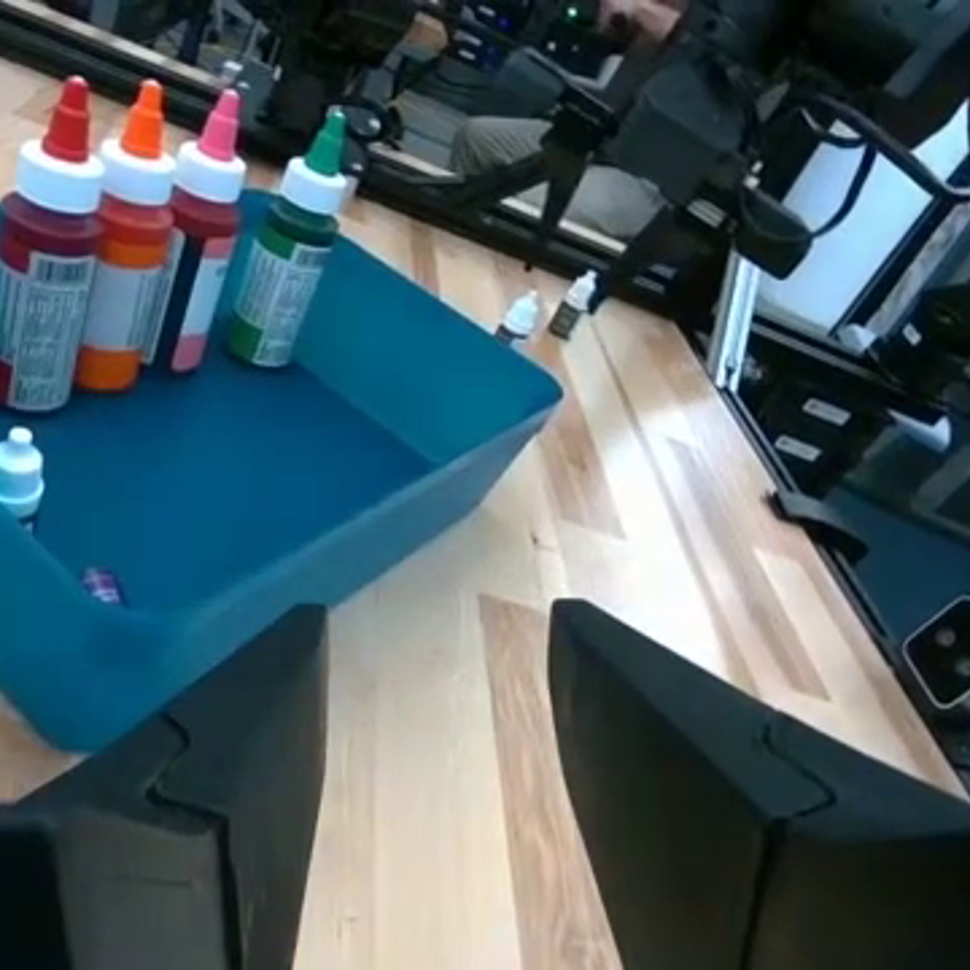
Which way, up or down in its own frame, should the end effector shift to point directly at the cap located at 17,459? down
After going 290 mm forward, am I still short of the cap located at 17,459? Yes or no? no
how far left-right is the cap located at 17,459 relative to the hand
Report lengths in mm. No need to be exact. 112 left
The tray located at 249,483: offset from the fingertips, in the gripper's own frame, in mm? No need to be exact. 60 left / 64 down / 243 forward
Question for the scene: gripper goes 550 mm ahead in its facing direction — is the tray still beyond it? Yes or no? no
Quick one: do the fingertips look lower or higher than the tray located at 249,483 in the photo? lower
